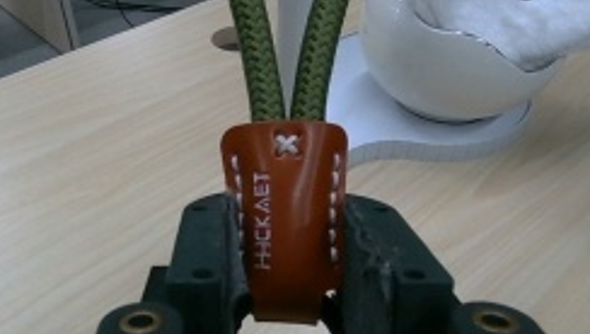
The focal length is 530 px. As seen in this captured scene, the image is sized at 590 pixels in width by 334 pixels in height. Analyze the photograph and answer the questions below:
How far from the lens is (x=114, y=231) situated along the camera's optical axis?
0.304m

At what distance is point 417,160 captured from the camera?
37.0 cm

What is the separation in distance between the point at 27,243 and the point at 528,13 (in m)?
0.325

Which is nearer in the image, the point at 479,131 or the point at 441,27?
the point at 441,27

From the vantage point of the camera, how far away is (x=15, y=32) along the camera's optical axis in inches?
72.95

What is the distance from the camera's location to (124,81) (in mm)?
430

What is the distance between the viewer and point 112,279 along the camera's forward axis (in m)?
0.278

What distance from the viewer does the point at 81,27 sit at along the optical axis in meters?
1.820

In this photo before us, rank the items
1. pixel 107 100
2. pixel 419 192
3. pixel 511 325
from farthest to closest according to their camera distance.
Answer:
pixel 107 100 → pixel 419 192 → pixel 511 325

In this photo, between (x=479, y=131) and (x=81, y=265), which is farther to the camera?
(x=479, y=131)

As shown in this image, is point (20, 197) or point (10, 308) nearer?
point (10, 308)

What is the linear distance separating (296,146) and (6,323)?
9.15 inches

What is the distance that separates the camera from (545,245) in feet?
1.044

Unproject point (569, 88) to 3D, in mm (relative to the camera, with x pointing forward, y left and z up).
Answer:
(450, -220, 63)

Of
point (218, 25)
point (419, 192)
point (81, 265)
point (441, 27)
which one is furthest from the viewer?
point (218, 25)

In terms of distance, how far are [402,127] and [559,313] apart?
0.153m

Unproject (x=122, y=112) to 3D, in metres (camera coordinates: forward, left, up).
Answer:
(0.397, 0.133, 0.042)

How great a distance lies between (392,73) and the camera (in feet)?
1.163

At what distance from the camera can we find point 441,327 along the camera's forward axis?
7.4 centimetres

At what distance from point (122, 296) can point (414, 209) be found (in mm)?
183

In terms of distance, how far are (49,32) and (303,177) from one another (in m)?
1.927

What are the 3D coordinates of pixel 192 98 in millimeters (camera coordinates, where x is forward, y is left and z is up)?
(414, 82, 54)

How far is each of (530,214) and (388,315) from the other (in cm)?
29.5
